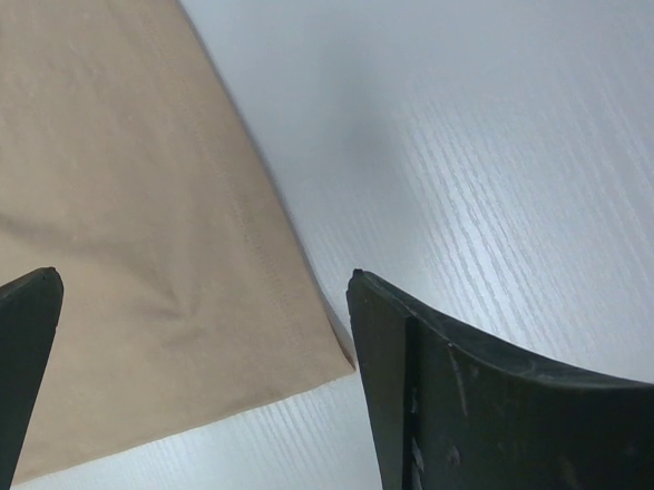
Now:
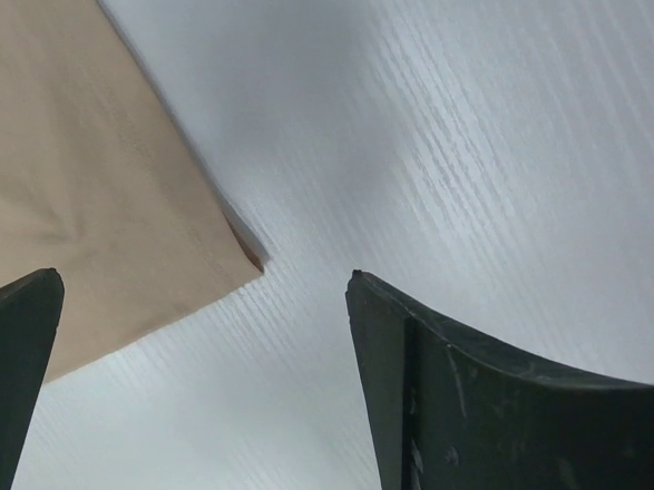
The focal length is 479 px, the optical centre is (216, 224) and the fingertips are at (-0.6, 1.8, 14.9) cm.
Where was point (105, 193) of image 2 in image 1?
[221, 281]
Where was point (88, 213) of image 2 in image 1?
[203, 296]
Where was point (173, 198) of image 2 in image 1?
[282, 294]
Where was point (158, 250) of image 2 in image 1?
[261, 337]
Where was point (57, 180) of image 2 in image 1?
[181, 265]
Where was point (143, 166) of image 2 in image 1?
[259, 263]
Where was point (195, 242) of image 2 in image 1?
[296, 335]
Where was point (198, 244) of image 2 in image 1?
[299, 337]
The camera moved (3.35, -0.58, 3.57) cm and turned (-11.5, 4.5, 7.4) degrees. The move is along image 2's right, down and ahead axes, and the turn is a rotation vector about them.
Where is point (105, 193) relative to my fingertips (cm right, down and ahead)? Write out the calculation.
In image 1: (221, 281)
Lens distortion: small
With the camera's turn undone = (221, 281) rotated by (11.5, -4.5, -7.4) degrees = (184, 186)
Parallax in x = 184 - 105 = 79 px
Pixels from centre = 184 - 216 = -32 px
Depth = (focal length * move right - pixels from centre * move ahead) / parallax = (479 * 3.35 - (-32) * 3.57) / 79 = (1604.65 - (-114.24)) / 79 = 1718.89 / 79 = 21.8 cm
Right of the camera = (x - centre x) * depth / focal length = (105 - 216) * 21.8 / 479 = -5.1 cm
Down from the camera = (y - centre y) * depth / focal length = (193 - 224) * 21.8 / 479 = -1.4 cm
From the fingertips = (right, down, depth) - fingertips = (-5.1, -1.4, 21.8) - (-0.6, 1.8, 14.9) = (-4.5, -3.2, 6.9) cm
Would closing now pinch that exact spot? no
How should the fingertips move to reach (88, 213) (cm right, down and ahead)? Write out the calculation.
In image 1: (203, 296)
Lens distortion: small
With the camera's turn undone = (203, 296) rotated by (11.5, -4.5, -7.4) degrees = (169, 203)
Parallax in x = 169 - 88 = 81 px
Pixels from centre = 169 - 216 = -47 px
Depth = (focal length * move right - pixels from centre * move ahead) / parallax = (479 * 3.35 - (-47) * 3.57) / 81 = (1604.65 - (-167.79)) / 81 = 1772.44 / 81 = 21.9 cm
Right of the camera = (x - centre x) * depth / focal length = (88 - 216) * 21.9 / 479 = -5.9 cm
Down from the camera = (y - centre y) * depth / focal length = (213 - 224) * 21.9 / 479 = -0.5 cm
From the fingertips = (right, down, depth) - fingertips = (-5.9, -0.5, 21.9) - (-0.6, 1.8, 14.9) = (-5.3, -2.3, 7.0) cm
Would closing now pinch that exact spot? no
